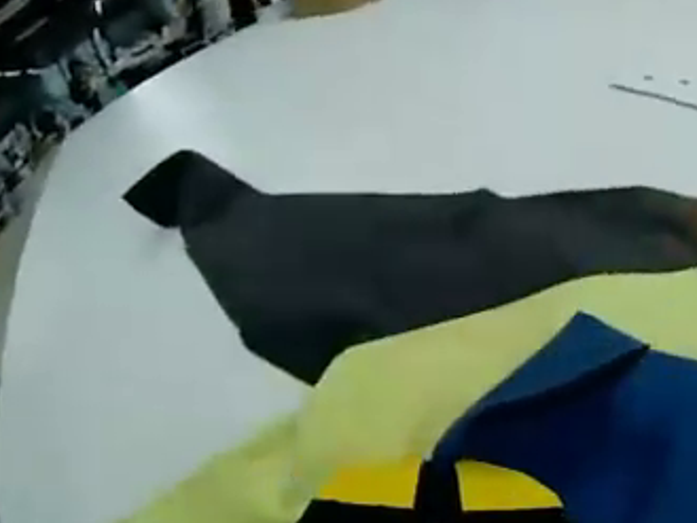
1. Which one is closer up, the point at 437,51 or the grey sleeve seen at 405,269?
The grey sleeve seen at 405,269
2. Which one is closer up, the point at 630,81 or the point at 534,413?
The point at 534,413
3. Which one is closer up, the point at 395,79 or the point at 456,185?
The point at 456,185
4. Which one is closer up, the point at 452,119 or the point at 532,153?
The point at 532,153
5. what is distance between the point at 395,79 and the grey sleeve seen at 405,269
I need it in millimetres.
316 mm
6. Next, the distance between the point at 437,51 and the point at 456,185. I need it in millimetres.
320 mm
